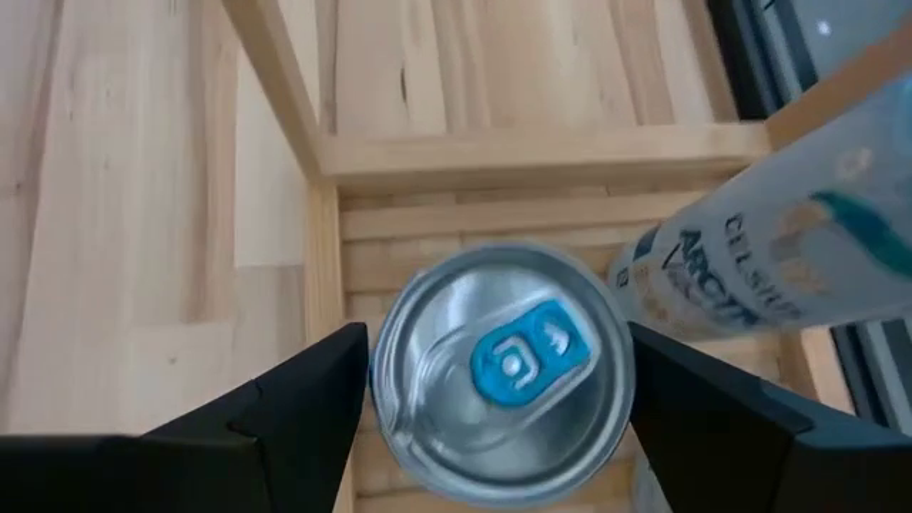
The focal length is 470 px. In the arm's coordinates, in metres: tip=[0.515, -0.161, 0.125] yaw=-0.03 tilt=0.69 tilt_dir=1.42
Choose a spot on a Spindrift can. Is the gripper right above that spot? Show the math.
Spindrift can: pixel (502, 368)
Going straight down, the gripper lands at: (496, 338)
Offset right in the image ~ -0.003 m
Offset up in the image ~ -0.009 m
Image right, in the arm's axes = (cos(yaw), sin(yaw)) = (cos(-0.03), sin(-0.03)) = (1.000, -0.030)
Image up, in the arm's axes = (-sin(yaw), cos(yaw)) = (0.030, 1.000)
Move = offset right * image right + offset up * image up = -0.003 * (1.000, -0.030) + (-0.009) * (0.030, 1.000) = (-0.003, -0.009) m
Target = tip + move = (0.515, -0.161) + (-0.003, -0.009) = (0.512, -0.170) m
Distance to move = sqrt((-0.003)**2 + (-0.009)**2) = 0.009 m
Lined up (within 0.02 m)? 0.009 < 0.02, so yes
